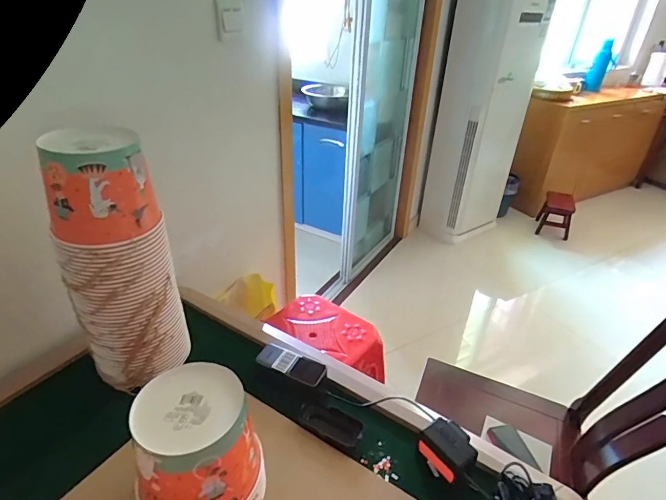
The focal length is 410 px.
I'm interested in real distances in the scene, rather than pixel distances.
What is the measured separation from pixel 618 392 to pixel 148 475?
108.3 centimetres

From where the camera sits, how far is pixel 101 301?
25.26 inches

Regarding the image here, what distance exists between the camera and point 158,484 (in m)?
0.461

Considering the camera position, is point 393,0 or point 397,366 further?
point 393,0

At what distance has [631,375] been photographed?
99.4cm

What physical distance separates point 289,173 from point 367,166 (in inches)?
32.09

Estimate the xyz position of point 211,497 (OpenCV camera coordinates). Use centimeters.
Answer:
(-14.2, 29.1, 47.9)

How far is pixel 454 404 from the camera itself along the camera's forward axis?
1.244 metres

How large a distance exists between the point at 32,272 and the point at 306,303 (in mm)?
678

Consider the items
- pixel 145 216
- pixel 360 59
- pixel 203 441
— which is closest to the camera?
pixel 203 441

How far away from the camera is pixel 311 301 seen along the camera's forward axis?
4.041 feet

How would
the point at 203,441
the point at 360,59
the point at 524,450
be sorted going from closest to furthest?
the point at 203,441, the point at 524,450, the point at 360,59

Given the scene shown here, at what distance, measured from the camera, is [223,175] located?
1.356m

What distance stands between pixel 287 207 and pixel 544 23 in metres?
1.874

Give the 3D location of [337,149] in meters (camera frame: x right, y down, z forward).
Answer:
(0.028, -0.568, 2.310)

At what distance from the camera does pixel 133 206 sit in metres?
0.606

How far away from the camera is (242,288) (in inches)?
53.12

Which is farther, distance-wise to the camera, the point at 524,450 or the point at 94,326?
the point at 524,450

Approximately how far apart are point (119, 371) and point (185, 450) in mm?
356

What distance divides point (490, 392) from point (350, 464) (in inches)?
28.06

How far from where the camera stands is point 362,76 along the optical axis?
2.106 metres

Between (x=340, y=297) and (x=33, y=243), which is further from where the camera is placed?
(x=340, y=297)

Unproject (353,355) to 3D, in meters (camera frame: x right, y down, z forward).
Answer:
(0.053, 0.272, 1.048)
